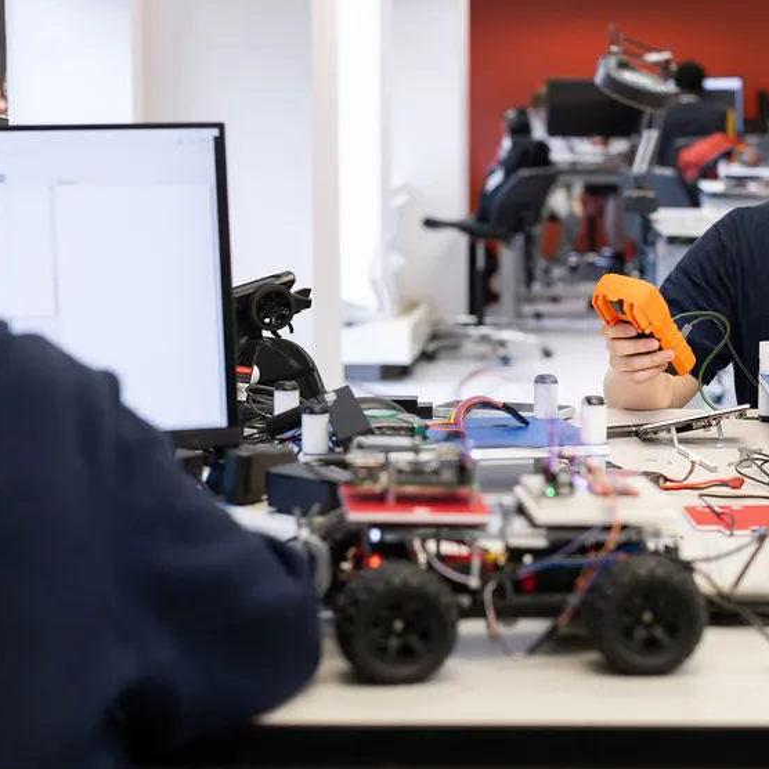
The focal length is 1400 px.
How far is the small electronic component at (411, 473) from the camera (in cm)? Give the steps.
Edge pixels: (349, 468), (475, 468)
Physical span ≈ 9.9 cm
Span in the image = 475 − 349 = 126 px
Distance = focal length × physical span ÷ span in the image = 1400 × 9.9 ÷ 126 = 110.0 cm
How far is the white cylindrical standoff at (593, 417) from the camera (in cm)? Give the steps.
Edge pixels: (593, 394), (593, 445)
Physical span ≈ 5.4 cm
Span in the image = 445 − 394 = 51 px
Distance = focal length × physical span ÷ span in the image = 1400 × 5.4 ÷ 51 = 148.2 cm
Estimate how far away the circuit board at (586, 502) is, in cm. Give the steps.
Edge pixels: (517, 500), (671, 502)
Physical span ≈ 12.1 cm
Span in the image = √((671 − 517)² + (502 − 500)²) = 154 px
Distance = focal length × physical span ÷ span in the image = 1400 × 12.1 ÷ 154 = 110.0 cm
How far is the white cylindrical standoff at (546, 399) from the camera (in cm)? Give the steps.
Edge pixels: (546, 373), (546, 420)
Physical span ≈ 5.6 cm
Span in the image = 420 − 373 = 47 px
Distance = focal length × physical span ÷ span in the image = 1400 × 5.6 ÷ 47 = 166.8 cm
